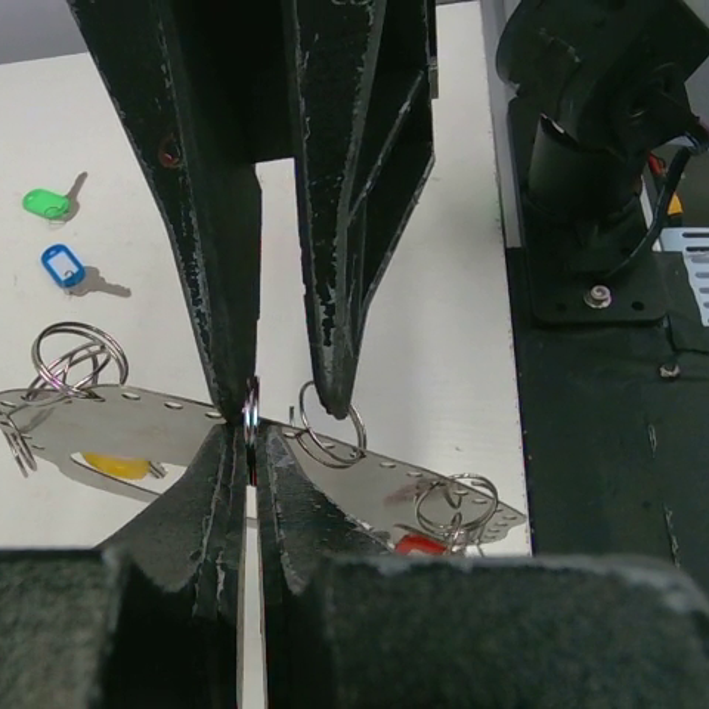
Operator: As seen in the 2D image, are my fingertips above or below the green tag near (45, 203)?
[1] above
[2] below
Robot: 2
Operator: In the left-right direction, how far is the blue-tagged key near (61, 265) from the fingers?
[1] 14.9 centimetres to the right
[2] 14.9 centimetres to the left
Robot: 2
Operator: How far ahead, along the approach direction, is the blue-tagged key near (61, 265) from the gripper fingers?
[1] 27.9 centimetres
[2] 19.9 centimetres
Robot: 1
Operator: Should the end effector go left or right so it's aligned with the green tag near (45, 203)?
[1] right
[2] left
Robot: 2
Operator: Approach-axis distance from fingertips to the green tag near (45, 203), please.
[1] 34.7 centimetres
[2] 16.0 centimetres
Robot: 1
